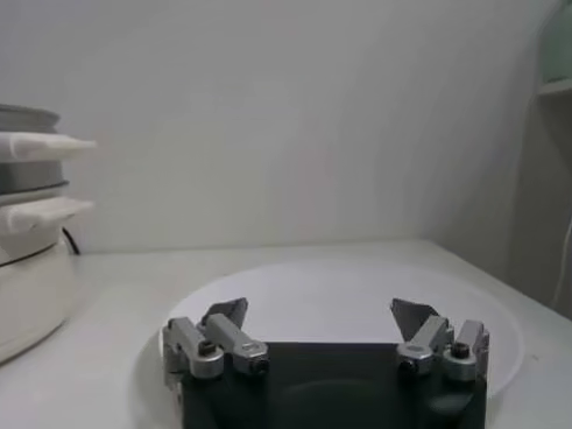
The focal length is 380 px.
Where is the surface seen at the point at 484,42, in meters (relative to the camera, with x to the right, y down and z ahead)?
(0.357, -0.310, 0.669)

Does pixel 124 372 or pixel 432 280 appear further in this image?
pixel 432 280

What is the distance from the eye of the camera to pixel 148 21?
63.4cm

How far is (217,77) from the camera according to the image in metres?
0.65

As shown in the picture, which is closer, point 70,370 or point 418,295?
point 70,370

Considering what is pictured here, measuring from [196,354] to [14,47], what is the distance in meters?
0.71

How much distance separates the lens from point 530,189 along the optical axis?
0.73m

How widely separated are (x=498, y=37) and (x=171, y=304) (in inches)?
27.71

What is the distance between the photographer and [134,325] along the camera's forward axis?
410mm

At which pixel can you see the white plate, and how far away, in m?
[333,292], 0.461 m

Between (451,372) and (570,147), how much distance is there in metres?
0.78

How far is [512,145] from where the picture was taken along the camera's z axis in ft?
2.33

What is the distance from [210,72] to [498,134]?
0.54 m

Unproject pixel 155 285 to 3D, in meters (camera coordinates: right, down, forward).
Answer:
(-0.180, 0.097, 0.535)

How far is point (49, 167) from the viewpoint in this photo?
0.38 meters

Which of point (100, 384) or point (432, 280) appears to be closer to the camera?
point (100, 384)

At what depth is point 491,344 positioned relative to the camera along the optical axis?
1.000 feet

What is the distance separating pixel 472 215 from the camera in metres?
0.73
